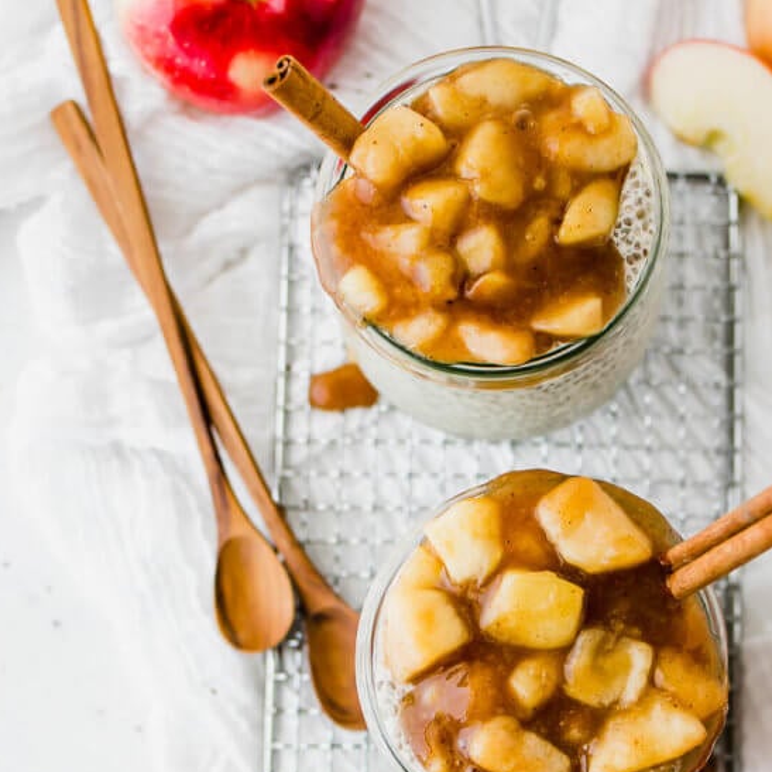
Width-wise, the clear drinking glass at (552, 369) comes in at 9.4 cm.
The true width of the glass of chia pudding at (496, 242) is 8.9 cm.
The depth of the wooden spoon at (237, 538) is 64.3 cm.
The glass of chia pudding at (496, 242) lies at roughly 53.8 cm from the camera.
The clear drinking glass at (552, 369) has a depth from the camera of 56.3 cm.
